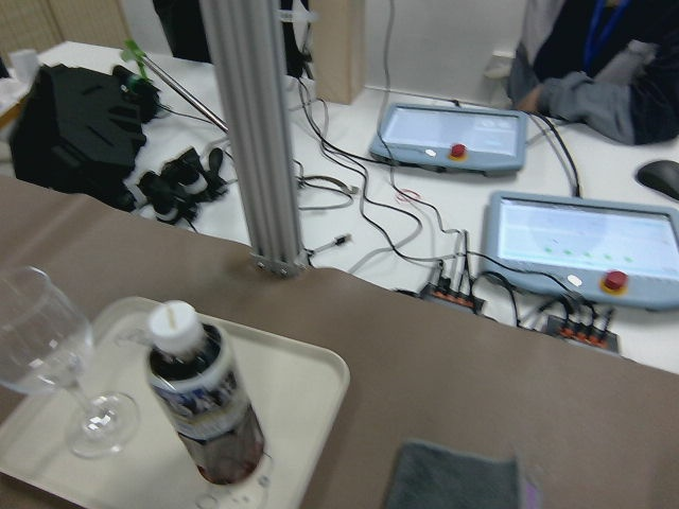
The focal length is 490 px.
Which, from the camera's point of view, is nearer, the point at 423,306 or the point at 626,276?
the point at 423,306

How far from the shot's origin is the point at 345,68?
1.10 meters

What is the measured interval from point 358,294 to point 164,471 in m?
0.28

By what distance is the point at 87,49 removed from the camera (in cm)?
148.6

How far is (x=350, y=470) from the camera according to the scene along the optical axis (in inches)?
18.03

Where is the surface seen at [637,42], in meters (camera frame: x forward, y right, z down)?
(0.974, 0.591, -0.419)

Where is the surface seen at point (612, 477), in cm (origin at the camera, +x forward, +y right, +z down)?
(44.2, 24.6, 20.4)

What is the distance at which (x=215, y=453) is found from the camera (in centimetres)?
40.3

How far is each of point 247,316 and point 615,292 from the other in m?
0.51

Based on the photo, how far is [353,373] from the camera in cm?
53.1

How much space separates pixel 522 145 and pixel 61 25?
203.0 centimetres

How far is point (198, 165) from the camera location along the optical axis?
827mm

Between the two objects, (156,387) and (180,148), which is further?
(180,148)

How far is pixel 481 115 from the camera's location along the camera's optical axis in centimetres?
106.9

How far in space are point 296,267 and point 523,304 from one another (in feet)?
1.09

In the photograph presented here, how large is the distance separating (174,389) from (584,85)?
3.399 feet

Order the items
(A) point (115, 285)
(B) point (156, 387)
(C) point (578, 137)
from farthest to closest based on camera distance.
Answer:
(C) point (578, 137), (A) point (115, 285), (B) point (156, 387)

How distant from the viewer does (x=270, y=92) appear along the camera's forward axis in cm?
45.4

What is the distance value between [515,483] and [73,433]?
428mm

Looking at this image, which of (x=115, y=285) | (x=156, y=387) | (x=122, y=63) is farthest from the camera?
(x=122, y=63)

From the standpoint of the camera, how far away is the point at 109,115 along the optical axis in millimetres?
905

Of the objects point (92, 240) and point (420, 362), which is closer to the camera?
point (420, 362)

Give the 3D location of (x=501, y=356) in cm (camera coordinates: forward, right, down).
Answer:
(53.8, 17.6, 11.4)
